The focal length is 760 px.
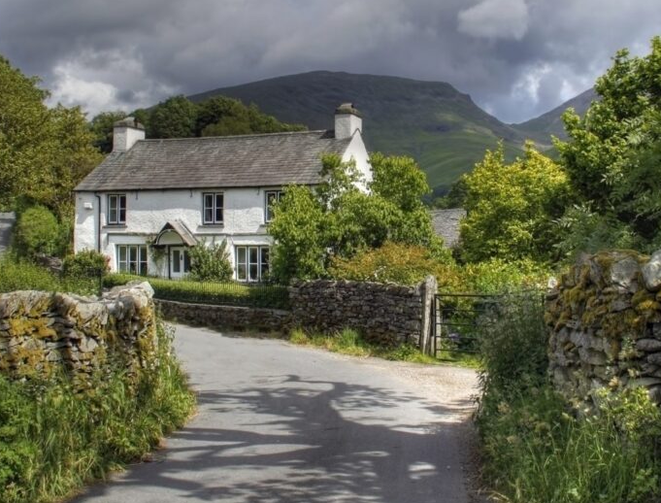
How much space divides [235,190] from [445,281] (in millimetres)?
20697

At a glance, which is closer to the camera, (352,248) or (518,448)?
(518,448)

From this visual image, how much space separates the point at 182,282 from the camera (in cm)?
2805

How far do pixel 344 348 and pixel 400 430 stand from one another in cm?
844

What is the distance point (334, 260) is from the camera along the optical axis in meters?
21.9

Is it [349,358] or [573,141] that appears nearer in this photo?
[349,358]

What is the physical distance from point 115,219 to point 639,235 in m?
32.6

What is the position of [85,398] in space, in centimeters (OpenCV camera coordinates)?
(-262, 157, 834)

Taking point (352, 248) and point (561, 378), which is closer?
point (561, 378)

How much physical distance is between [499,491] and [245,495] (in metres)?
2.41

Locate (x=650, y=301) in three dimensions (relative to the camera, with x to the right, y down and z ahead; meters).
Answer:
(2.62, 0.41, 6.14)

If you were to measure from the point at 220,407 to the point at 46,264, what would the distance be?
106 ft

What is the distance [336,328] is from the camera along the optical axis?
19952 mm

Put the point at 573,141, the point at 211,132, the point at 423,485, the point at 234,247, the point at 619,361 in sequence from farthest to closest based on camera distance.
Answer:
the point at 211,132 → the point at 234,247 → the point at 573,141 → the point at 423,485 → the point at 619,361

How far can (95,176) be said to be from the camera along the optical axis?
137 ft

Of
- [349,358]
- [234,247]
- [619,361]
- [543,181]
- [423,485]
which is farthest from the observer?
[234,247]

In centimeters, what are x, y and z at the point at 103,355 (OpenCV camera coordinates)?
(-262, 120, 895)

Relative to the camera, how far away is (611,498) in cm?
563

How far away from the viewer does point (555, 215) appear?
2179cm

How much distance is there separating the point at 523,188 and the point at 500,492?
80.2ft

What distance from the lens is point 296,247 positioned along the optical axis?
23.2 m

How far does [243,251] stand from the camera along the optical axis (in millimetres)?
38175

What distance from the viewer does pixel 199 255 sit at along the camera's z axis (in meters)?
36.9
